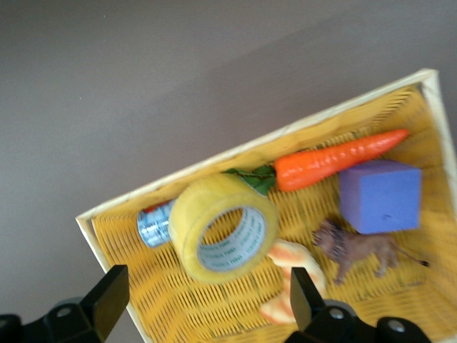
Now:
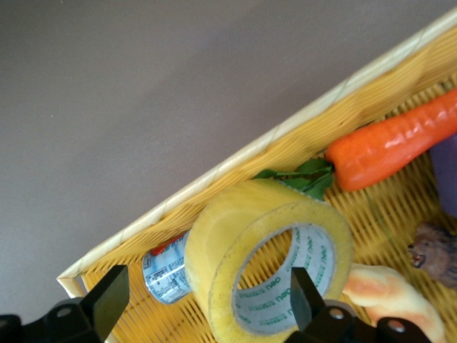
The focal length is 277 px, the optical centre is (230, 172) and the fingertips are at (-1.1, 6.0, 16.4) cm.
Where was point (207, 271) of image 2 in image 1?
[184, 226]
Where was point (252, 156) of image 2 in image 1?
[224, 160]
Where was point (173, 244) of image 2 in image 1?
[161, 207]
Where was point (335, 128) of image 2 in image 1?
[281, 150]
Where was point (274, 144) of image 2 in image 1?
[240, 154]
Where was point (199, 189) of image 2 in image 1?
[187, 174]
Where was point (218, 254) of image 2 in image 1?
[193, 216]
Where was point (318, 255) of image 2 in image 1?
[256, 228]
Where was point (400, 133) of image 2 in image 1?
[317, 161]
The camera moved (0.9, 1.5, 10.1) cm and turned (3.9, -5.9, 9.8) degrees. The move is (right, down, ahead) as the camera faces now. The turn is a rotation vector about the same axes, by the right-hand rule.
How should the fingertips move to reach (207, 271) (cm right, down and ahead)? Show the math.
Same point in image 1: (184, 226)
Lens distortion: small, but the parallax is too slight for a reliable depth
Depth ≈ 16.2 cm
Right of the camera = (x − centre x) × depth ÷ focal length = (207 − 230) × 16.2 ÷ 277 = -1.3 cm
Down from the camera = (y − centre y) × depth ÷ focal length = (271 − 172) × 16.2 ÷ 277 = 5.8 cm
Offset = (right, down, depth) − fingertips = (-1.3, 5.8, 16.2) − (-1.1, 6.0, 16.4) = (-0.2, -0.2, -0.2) cm
Would the fingertips close on that exact spot? yes
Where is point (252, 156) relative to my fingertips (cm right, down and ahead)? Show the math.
Same point in image 1: (224, 160)
Lens distortion: small, but the parallax is too slight for a reliable depth
Depth ≈ 18.0 cm
Right of the camera = (x − centre x) × depth ÷ focal length = (252 − 230) × 18.0 ÷ 277 = 1.4 cm
Down from the camera = (y − centre y) × depth ÷ focal length = (156 − 172) × 18.0 ÷ 277 = -1.0 cm
Offset = (right, down, depth) − fingertips = (1.4, -1.0, 18.0) − (-1.1, 6.0, 16.4) = (2.5, -7.0, 1.6) cm
Would the fingertips close on that exact spot? no
